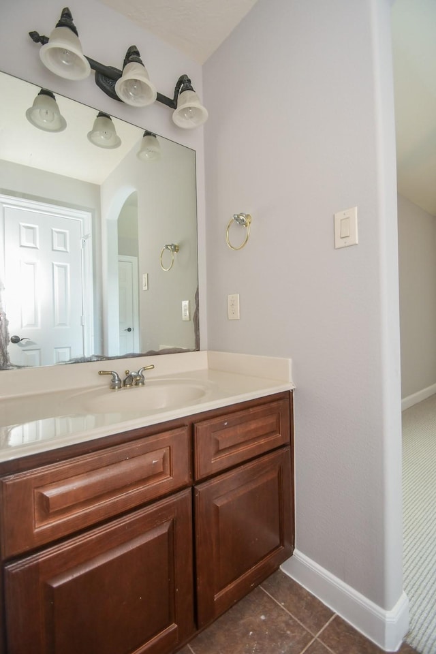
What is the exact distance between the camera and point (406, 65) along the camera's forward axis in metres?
1.53

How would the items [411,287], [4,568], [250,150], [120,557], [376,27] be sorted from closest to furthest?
[4,568] < [120,557] < [376,27] < [250,150] < [411,287]

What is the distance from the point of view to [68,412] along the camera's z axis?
0.84 meters

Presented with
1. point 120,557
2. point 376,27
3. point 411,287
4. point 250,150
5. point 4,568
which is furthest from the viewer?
point 411,287

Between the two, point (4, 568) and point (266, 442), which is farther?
point (266, 442)

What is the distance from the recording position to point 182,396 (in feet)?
4.00

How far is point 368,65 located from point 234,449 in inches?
51.4

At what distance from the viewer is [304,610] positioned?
102cm

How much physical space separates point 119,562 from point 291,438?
28.2 inches

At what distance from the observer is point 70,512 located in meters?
0.65

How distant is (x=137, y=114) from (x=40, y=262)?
33.6 inches

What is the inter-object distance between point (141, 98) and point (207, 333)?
1121 millimetres

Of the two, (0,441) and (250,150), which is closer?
(0,441)

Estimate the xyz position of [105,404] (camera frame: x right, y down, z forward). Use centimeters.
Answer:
(-42, 29, 108)

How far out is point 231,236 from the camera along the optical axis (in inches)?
57.1

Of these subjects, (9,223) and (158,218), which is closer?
(9,223)

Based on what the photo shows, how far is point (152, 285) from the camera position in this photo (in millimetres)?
1461

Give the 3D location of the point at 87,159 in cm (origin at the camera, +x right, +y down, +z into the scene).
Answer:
(-56, -72, 125)

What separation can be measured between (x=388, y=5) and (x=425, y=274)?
3397 millimetres

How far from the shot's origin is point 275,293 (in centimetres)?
123

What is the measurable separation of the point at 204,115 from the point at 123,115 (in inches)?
14.6

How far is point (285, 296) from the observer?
1196mm

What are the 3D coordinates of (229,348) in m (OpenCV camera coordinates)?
(0.06, 0.11, 1.48)
